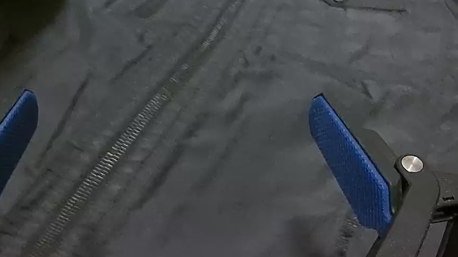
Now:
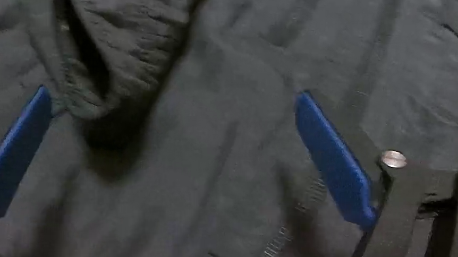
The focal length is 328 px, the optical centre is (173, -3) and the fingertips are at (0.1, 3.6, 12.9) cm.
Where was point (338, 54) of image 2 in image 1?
[192, 19]
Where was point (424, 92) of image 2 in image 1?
[272, 42]
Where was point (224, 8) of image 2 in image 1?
out of view
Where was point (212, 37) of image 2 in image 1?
[90, 16]
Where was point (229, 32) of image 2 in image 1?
[103, 11]
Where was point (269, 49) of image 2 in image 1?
[133, 19]
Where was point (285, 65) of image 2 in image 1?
[143, 28]
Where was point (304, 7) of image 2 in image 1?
out of view
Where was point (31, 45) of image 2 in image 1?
out of view
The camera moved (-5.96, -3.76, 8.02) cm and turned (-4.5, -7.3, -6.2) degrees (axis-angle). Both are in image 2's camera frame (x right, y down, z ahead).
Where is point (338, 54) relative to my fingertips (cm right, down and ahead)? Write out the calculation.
Same point in image 1: (192, 19)
Lens distortion: too large to triangulate
Depth ≈ 19.6 cm
Right of the camera ≈ 11.0 cm
Down from the camera ≈ 3.8 cm
Offset = (right, down, depth) - fingertips = (11.0, 3.8, 19.6) - (0.1, 3.6, 12.9) = (10.9, 0.2, 6.7) cm
If I closed now, would that point be between the fingertips? no
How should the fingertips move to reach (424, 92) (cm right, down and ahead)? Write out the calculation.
Same point in image 1: (272, 42)
Lens distortion: too large to triangulate
Depth ≈ 16.1 cm
Right of the camera ≈ 16.4 cm
Down from the camera ≈ 6.2 cm
Offset = (right, down, depth) - fingertips = (16.4, 6.2, 16.1) - (0.1, 3.6, 12.9) = (16.3, 2.6, 3.2) cm
If I closed now, would that point be between the fingertips? no
